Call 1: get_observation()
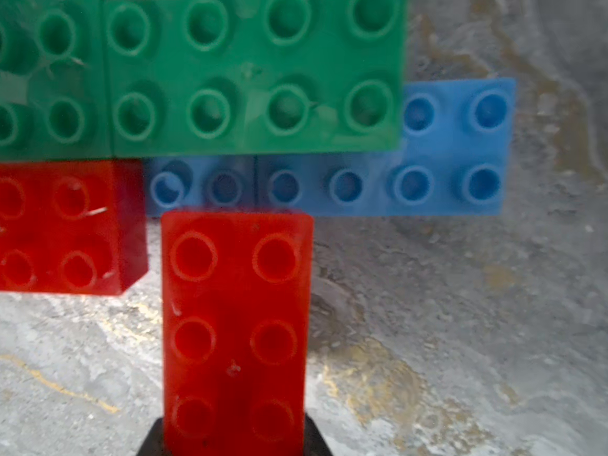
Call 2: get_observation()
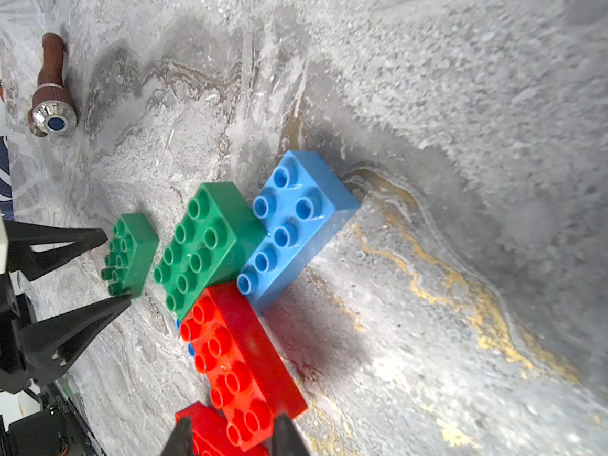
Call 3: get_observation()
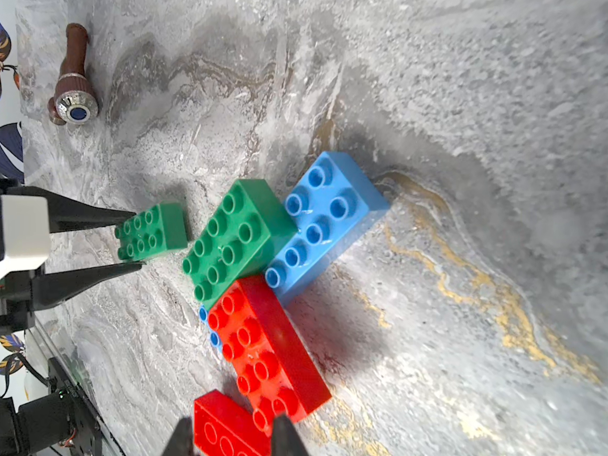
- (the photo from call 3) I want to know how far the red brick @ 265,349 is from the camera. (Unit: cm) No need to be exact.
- 16 cm
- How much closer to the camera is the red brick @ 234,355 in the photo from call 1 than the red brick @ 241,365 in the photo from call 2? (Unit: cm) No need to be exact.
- 7 cm
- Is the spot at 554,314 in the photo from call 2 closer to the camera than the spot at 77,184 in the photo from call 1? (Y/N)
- N
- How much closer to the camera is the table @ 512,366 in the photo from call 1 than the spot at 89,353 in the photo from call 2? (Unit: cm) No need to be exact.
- 23 cm
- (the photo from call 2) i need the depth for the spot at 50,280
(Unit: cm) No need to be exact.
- 43 cm
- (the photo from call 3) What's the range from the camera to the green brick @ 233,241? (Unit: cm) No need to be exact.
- 16 cm
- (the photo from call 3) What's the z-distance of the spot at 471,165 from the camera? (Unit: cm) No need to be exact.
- 14 cm
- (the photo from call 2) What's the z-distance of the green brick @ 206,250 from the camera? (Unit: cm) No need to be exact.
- 15 cm
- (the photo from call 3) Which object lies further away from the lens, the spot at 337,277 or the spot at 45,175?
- the spot at 45,175
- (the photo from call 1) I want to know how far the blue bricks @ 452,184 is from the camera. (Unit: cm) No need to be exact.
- 10 cm
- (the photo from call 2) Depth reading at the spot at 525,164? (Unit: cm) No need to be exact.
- 12 cm
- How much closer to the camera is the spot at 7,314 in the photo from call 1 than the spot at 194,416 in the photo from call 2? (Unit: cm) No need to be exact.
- 9 cm
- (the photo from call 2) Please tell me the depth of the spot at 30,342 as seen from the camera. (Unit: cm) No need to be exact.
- 22 cm
